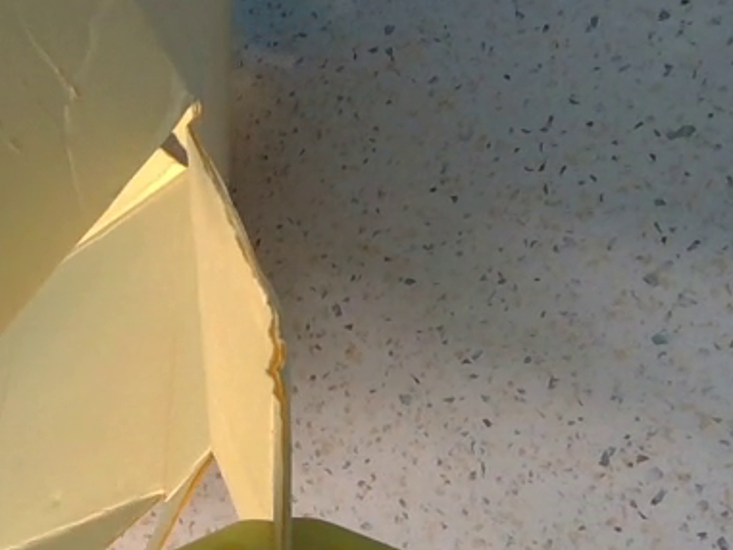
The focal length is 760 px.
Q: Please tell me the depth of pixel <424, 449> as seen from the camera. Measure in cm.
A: About 24.4 cm
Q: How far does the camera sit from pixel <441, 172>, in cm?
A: About 26.1 cm
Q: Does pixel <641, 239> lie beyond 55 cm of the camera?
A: No
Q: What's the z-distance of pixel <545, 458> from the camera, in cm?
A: About 22.8 cm
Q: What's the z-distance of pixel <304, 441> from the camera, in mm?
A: About 263 mm
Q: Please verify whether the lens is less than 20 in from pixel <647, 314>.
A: Yes
